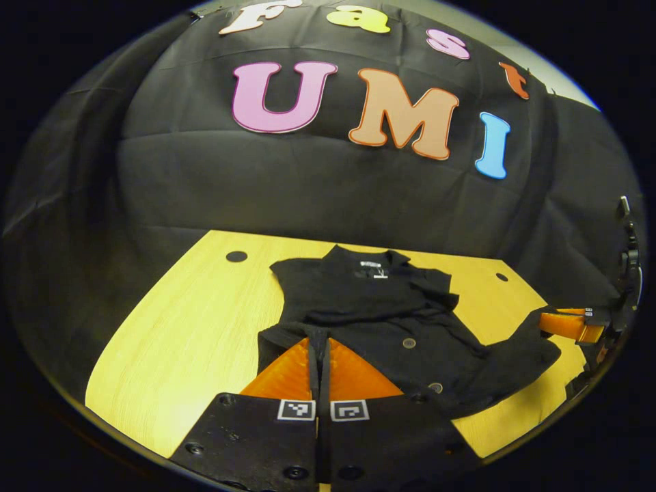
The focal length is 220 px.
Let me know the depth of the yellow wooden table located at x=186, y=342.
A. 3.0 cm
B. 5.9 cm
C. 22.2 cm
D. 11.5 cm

C

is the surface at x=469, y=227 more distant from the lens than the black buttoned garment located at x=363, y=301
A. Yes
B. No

A

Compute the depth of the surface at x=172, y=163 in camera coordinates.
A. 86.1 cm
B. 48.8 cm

B

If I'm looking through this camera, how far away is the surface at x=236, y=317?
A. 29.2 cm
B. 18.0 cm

A

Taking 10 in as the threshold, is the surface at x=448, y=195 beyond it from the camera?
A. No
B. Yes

B

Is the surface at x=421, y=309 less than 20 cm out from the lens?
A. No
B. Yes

A

